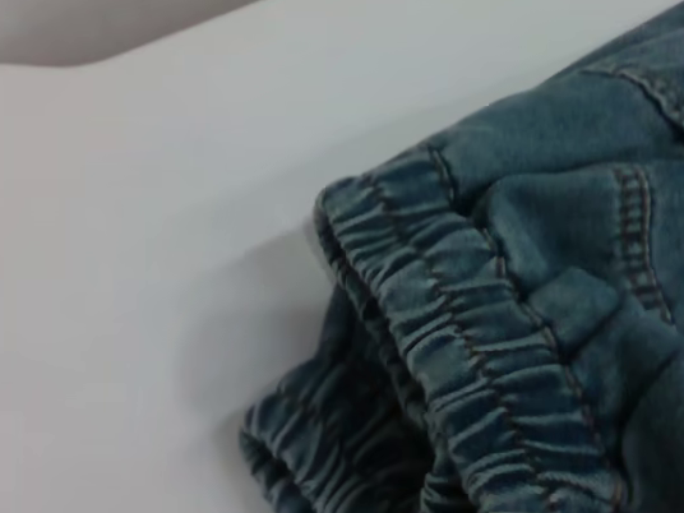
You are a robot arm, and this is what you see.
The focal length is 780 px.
Relative to the camera, pixel x=179, y=42 sits at a depth of 33 cm.
The camera is separated from pixel x=91, y=323 by 26 cm.
Measured in 3D, the distance from pixel x=91, y=323 to pixel x=332, y=83 is 13 cm.
Comparing how far pixel x=83, y=208 and pixel x=102, y=18 are from the camera, the nearer is pixel x=83, y=208.
Comparing how far pixel x=95, y=310 and pixel x=332, y=83 are from the camera, the nearer is pixel x=95, y=310.
From the lens, pixel x=585, y=121 is about 21 cm away.
Between pixel x=102, y=18 and pixel x=95, y=310, the distance is 14 cm.
